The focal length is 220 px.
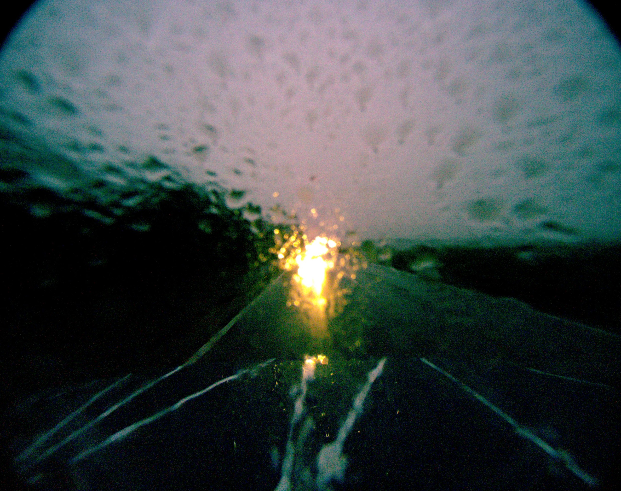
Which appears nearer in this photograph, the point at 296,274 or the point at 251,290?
the point at 251,290

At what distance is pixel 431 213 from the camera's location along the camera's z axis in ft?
7.82

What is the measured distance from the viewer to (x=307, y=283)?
31.4 feet

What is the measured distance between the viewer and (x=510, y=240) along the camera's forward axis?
1.95 m

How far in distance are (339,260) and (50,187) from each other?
20.8 metres

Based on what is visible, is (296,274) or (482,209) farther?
(296,274)

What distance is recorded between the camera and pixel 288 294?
7.71 m

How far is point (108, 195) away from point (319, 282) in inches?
374

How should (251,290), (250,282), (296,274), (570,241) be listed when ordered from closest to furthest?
(570,241) < (251,290) < (250,282) < (296,274)

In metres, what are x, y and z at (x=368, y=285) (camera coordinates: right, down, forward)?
(2.33, 1.55, 8.88)

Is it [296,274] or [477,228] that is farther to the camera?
[296,274]

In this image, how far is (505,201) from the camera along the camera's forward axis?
1.81 meters

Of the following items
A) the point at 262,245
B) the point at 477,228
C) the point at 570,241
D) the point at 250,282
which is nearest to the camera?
the point at 570,241

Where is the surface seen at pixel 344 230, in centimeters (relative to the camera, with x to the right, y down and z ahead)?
(40, -21, 260)

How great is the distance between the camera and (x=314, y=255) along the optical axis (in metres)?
27.9

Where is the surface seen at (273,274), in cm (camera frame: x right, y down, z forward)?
(-238, 166, 1366)

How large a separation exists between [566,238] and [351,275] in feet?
33.3

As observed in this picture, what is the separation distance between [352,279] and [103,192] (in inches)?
446

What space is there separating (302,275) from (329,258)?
13.8m

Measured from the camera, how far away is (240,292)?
29.2ft

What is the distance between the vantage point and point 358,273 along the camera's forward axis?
1265cm

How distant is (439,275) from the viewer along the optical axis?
36.8 ft

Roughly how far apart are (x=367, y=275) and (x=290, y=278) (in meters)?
4.22
